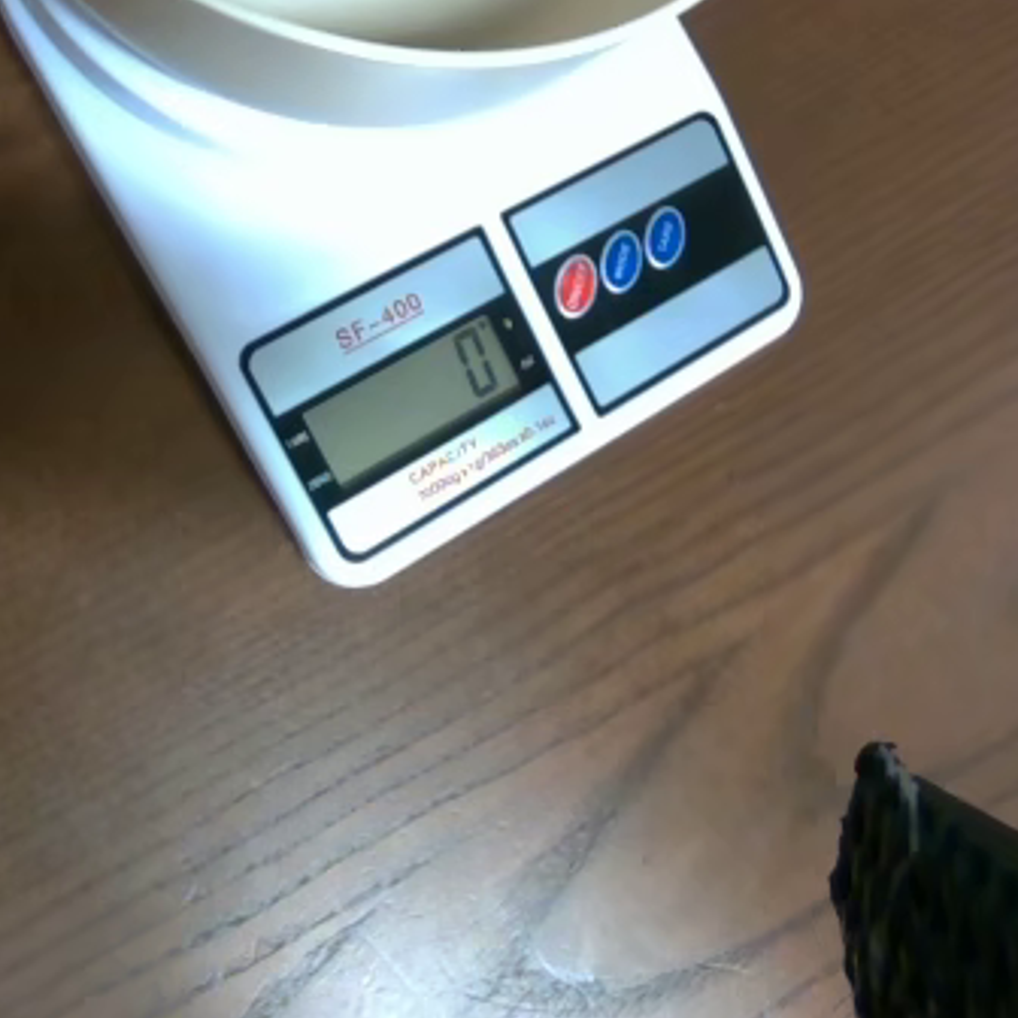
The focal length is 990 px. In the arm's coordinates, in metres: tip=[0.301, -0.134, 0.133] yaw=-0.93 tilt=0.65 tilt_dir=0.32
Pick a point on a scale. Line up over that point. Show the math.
Scale: pixel (459, 289)
Where the gripper would land: (237, 708)
Offset right in the picture ≈ 0.047 m
Offset up in the picture ≈ 0.098 m
Picture right, in the arm's axes = (cos(yaw), sin(yaw)) = (cos(-0.93), sin(-0.93)) = (0.598, -0.802)
Picture up, in the arm's axes = (-sin(yaw), cos(yaw)) = (0.802, 0.598)
Move = offset right × picture right + offset up × picture up = 0.047 × (0.598, -0.802) + 0.098 × (0.802, 0.598) = (0.107, 0.021) m
Target = tip + move = (0.301, -0.134) + (0.107, 0.021) = (0.408, -0.113) m
Distance to move = √(0.107² + 0.021²) = 0.109 m
Lined up before the move (within 0.02 m)? 0.109 ≥ 0.02, so no
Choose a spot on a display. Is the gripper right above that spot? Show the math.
Display: pixel (452, 374)
Where the gripper would land: (237, 708)
Offset right in the picture ≈ 0.046 m
Offset up in the picture ≈ 0.078 m
Picture right, in the arm's axes = (cos(yaw), sin(yaw)) = (cos(-0.93), sin(-0.93)) = (0.598, -0.802)
Picture up, in the arm's axes = (-sin(yaw), cos(yaw)) = (0.802, 0.598)
Move = offset right × picture right + offset up × picture up = 0.046 × (0.598, -0.802) + 0.078 × (0.802, 0.598) = (0.090, 0.010) m
Target = tip + move = (0.301, -0.134) + (0.090, 0.010) = (0.391, -0.124) m
Distance to move = √(0.090² + 0.010²) = 0.091 m
Lined up (within 0.02 m)? 0.091 ≥ 0.02, so no
